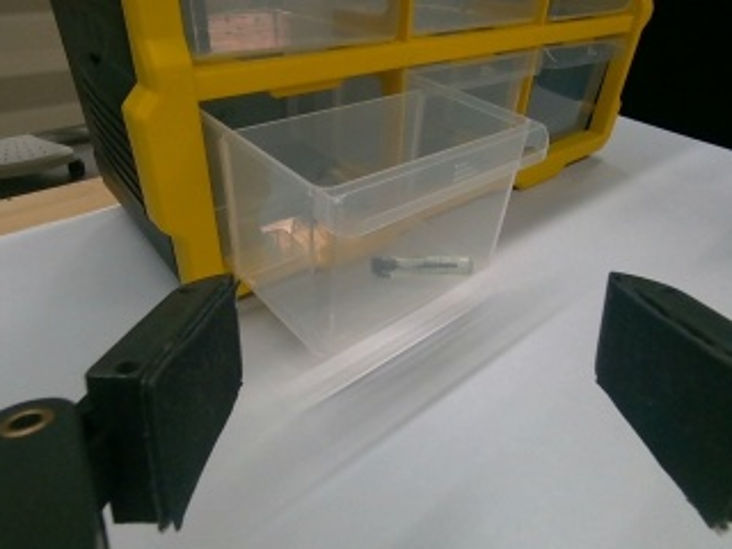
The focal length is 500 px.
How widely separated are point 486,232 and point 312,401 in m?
0.115

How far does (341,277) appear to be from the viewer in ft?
0.608

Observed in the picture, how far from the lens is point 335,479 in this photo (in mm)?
191

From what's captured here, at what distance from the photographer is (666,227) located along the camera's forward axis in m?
0.358

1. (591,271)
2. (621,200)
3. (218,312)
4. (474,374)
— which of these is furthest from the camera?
(621,200)

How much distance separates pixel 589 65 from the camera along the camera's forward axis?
395 mm

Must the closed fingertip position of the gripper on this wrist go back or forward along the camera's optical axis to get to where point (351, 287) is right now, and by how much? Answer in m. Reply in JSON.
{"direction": "forward", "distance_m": 0.080}

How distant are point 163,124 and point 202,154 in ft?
0.066

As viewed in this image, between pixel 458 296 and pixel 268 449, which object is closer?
pixel 268 449

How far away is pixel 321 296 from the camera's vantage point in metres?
0.190

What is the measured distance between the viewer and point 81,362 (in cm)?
23.2

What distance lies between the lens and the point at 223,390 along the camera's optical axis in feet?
0.299

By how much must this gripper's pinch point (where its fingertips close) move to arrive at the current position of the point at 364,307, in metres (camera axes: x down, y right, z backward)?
(0.006, -0.011, -0.094)

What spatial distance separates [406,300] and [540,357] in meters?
0.078

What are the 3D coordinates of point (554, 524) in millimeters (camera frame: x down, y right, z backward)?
(92, 69, -181)

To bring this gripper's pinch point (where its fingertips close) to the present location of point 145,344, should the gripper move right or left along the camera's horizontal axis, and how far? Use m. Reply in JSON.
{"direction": "left", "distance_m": 0.043}

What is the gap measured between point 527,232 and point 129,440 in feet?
1.040

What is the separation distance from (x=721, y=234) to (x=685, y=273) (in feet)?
0.240

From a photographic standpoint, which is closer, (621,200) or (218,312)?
(218,312)

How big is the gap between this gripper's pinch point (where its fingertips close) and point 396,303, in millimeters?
110

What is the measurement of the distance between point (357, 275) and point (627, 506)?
0.445 feet

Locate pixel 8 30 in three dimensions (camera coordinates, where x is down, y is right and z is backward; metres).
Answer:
(-0.513, -0.753, -1.041)

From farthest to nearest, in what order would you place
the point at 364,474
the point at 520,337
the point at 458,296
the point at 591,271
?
the point at 591,271
the point at 458,296
the point at 520,337
the point at 364,474

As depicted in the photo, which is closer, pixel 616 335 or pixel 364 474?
pixel 616 335

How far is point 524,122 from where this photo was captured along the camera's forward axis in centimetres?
22.0

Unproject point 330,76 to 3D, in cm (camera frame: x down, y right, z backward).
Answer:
(-9.4, -1.7, -23.6)

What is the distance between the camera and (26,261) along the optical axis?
0.955 feet
